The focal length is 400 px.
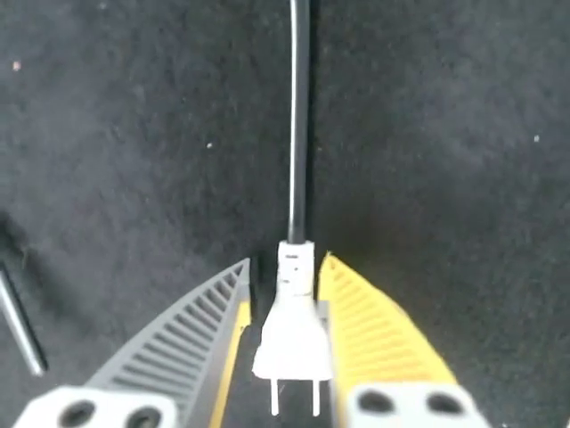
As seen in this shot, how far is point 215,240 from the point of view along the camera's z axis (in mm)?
125

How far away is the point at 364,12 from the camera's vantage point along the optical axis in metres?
0.105

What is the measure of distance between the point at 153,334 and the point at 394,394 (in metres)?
0.053

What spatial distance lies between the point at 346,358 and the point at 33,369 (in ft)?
0.360

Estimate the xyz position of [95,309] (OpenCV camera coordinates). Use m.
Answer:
(-0.058, 0.033, 0.132)

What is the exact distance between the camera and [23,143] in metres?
0.117

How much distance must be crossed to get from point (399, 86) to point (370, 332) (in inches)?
2.53

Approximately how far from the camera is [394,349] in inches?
3.53

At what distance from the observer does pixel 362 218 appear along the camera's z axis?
122 mm

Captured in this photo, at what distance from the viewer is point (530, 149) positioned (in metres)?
0.115

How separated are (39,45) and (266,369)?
109mm

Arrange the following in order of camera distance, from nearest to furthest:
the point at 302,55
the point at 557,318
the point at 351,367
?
the point at 351,367 → the point at 302,55 → the point at 557,318

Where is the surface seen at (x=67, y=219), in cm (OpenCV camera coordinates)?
(-6.3, 0.4, 12.3)

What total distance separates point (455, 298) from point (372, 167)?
0.052 meters

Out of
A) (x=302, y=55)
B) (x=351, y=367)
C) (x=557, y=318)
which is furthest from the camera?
(x=557, y=318)

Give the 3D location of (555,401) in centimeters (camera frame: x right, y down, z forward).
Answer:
(9.9, 6.8, 14.1)

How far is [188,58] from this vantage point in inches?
4.32

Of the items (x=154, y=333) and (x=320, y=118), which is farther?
(x=320, y=118)

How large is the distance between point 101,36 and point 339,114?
2.65 inches

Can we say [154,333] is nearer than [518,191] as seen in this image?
Yes

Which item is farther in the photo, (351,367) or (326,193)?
(326,193)

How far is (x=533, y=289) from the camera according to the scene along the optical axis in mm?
129

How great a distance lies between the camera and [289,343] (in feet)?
0.376
